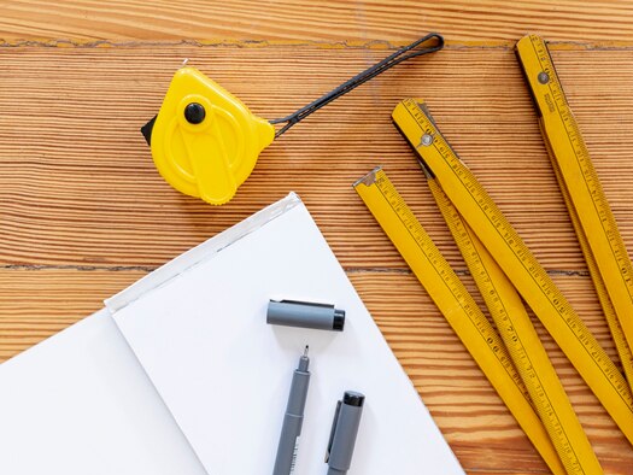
Prompt: Judge whether pixel (223, 259) lies more than 70 centimetres away from the camera.
(a) Yes
(b) No
Response: (b) No

Prompt: Along the viewing direction, how far away is the yellow folding ruler at (617, 282)?
(a) 68.4 centimetres
(b) 48.3 centimetres
(c) 96.9 centimetres
Response: (b) 48.3 centimetres

Prompt: Could you check if the gray pen cap at (345, 430) is closer to the camera than 36 centimetres?
(a) Yes
(b) No
Response: (b) No

Prompt: How far into the scene is pixel (65, 259), counting from the camera?
(a) 34.3 centimetres
(b) 48.5 centimetres
(c) 24.3 centimetres
(d) 17.2 centimetres
Response: (b) 48.5 centimetres

Prompt: From the viewpoint of this shot, is pixel (350, 338) under 30 centimetres away?
(a) No
(b) Yes
Response: (a) No

Prompt: What's the distance to pixel (292, 229) from the camera position?
(a) 74.8 centimetres
(b) 116.8 centimetres
(c) 30.7 centimetres
(d) 47.9 centimetres
Response: (d) 47.9 centimetres

